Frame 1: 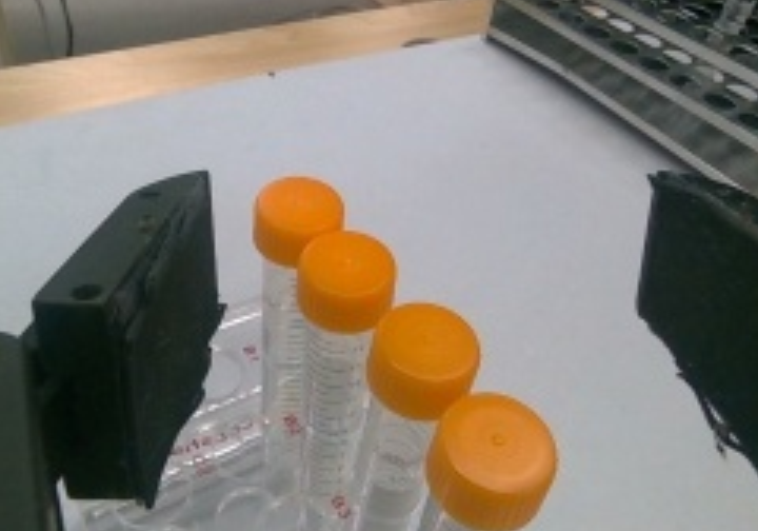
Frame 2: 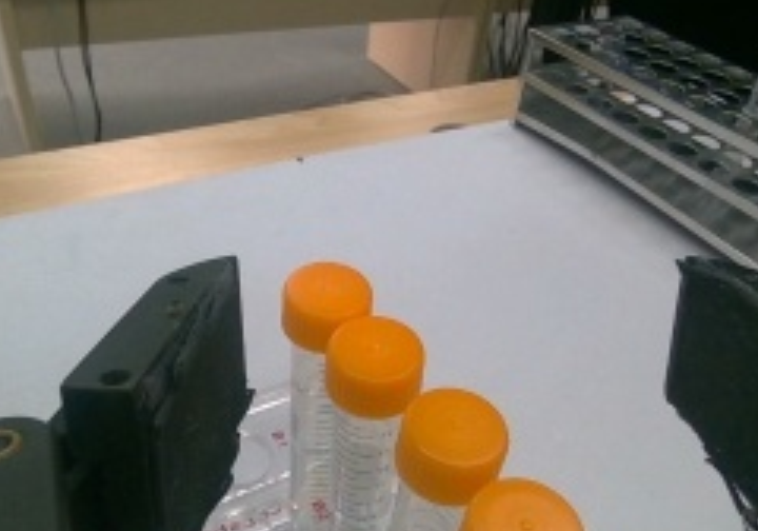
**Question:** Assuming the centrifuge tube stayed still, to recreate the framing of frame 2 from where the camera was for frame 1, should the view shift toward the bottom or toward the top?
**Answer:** toward the top

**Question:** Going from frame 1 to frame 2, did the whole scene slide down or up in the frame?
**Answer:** down

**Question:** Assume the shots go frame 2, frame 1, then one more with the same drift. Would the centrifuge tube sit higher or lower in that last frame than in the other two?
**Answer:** higher

